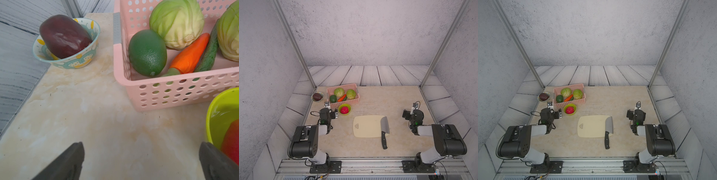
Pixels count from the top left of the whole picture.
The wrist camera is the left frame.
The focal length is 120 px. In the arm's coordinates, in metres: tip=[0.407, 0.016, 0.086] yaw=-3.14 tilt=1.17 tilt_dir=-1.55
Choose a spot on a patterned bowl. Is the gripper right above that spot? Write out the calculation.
Patterned bowl: at (71, 62)
Spot straight below the gripper: (140, 159)
Gap right in the image ≈ -0.108 m
Gap up in the image ≈ 0.119 m
Image right, in the arm's axes = (cos(yaw), sin(yaw)) = (cos(-3.14), sin(-3.14)) = (-1.000, -0.002)
Image up, in the arm's axes = (-sin(yaw), cos(yaw)) = (0.002, -1.000)
Move = gap right · image right + gap up · image up = -0.108 · (-1.000, -0.002) + 0.119 · (0.002, -1.000) = (0.108, -0.119) m
Goal = tip + move = (0.407, 0.016) + (0.108, -0.119) = (0.515, -0.103) m
Length of the move = √(0.108² + (-0.119)²) = 0.161 m
Lined up (within 0.02 m)? 0.161 ≥ 0.02, so no
